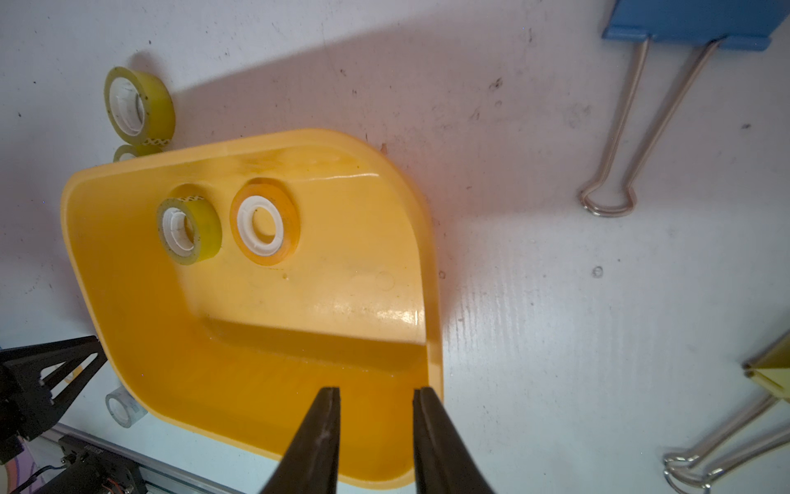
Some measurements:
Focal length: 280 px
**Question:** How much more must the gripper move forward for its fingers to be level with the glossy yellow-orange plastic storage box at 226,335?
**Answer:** About 127 millimetres along the axis.

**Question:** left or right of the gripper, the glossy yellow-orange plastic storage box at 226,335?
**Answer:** Left, judging by the image.

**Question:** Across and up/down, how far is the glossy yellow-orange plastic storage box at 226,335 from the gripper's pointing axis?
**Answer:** You'd move 144 millimetres left and 91 millimetres down.

